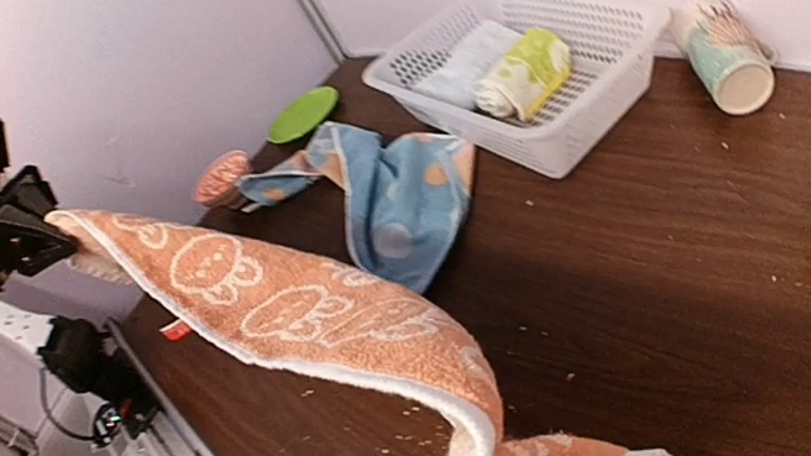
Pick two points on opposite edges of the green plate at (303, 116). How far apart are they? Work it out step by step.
Physical size ≈ 14.8 cm
Edges: (271, 141), (336, 90)
Apparent size = sqrt((336 - 271)^2 + (141 - 90)^2) = 83 px
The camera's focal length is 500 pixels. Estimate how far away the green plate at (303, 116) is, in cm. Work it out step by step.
Distance = focal length * physical size / apparent size = 500 * 14.8 / 83 = 89.2 cm
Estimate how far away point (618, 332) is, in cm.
40.2
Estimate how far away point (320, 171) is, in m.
0.69
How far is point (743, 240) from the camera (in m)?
0.41
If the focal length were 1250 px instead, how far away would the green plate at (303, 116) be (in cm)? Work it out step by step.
Distance = focal length * physical size / apparent size = 1250 * 14.8 / 83 = 222.9 cm
